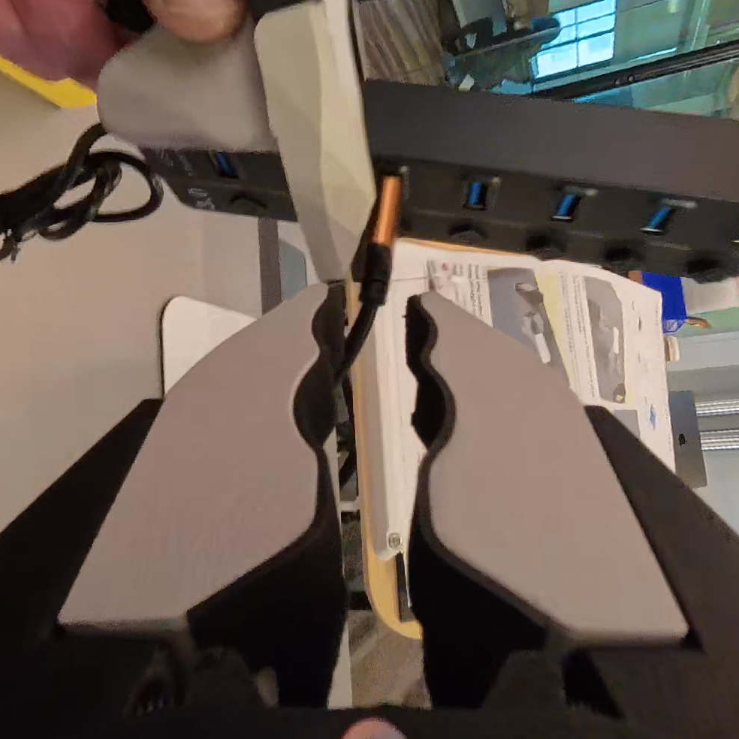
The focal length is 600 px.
The hub at (625, 146) appears at a camera distance of 14 cm.
Seen from the camera, the copper-coloured usb plug at (387, 208) lies at a depth of 14 cm.
Of pixel (463, 95) and pixel (519, 639), the shallower in depth is pixel (519, 639).
The distance between the lens and pixel (250, 505) is 8 cm.
Pixel (177, 548) sits 7 cm from the camera.
